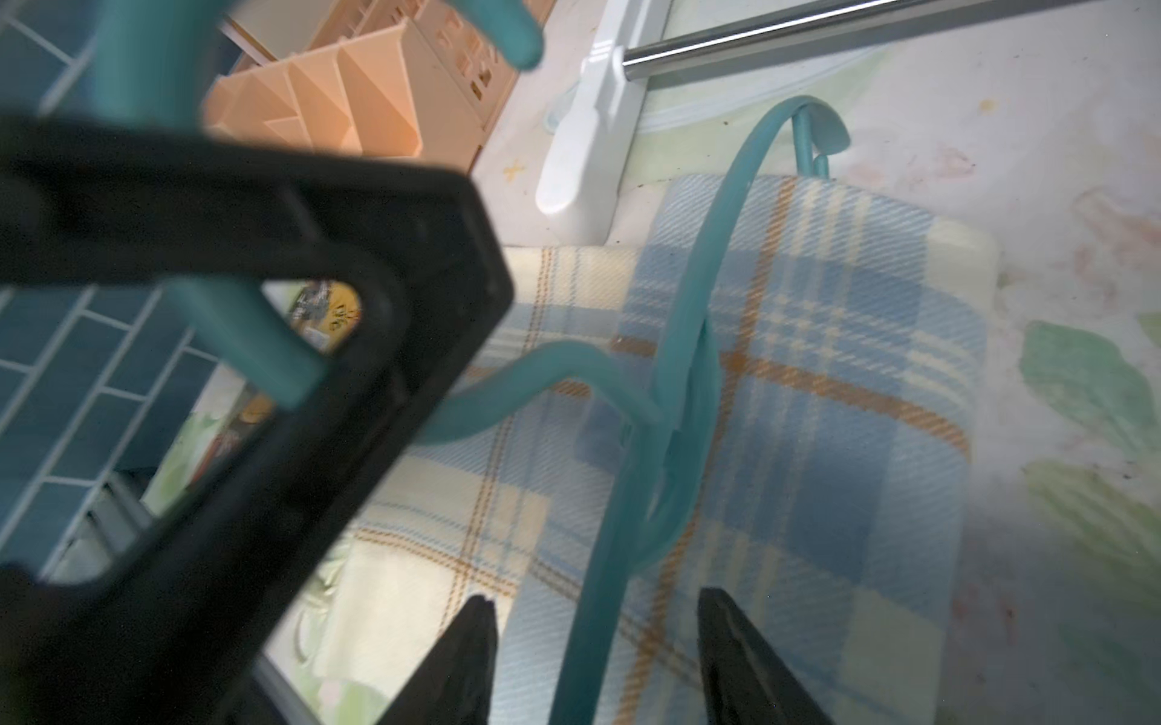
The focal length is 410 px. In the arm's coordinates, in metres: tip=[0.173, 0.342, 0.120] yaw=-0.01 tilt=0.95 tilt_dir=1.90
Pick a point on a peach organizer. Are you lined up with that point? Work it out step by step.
Peach organizer: at (348, 86)
Spot straight below the gripper: (589, 608)
Error right in the image ~ -0.220 m
Error up in the image ~ 0.336 m
Image right, in the arm's axes = (cos(yaw), sin(yaw)) = (cos(-0.01), sin(-0.01)) = (1.000, -0.010)
Image up, in the arm's axes = (-sin(yaw), cos(yaw)) = (0.010, 1.000)
Move = error right * image right + error up * image up = -0.220 * (1.000, -0.010) + 0.336 * (0.010, 1.000) = (-0.217, 0.338) m
Goal = tip + move = (0.173, 0.342) + (-0.217, 0.338) = (-0.044, 0.680) m
Length of the move = sqrt((-0.217)**2 + 0.338**2) = 0.402 m
Lined up (within 0.02 m)? 0.402 >= 0.02, so no
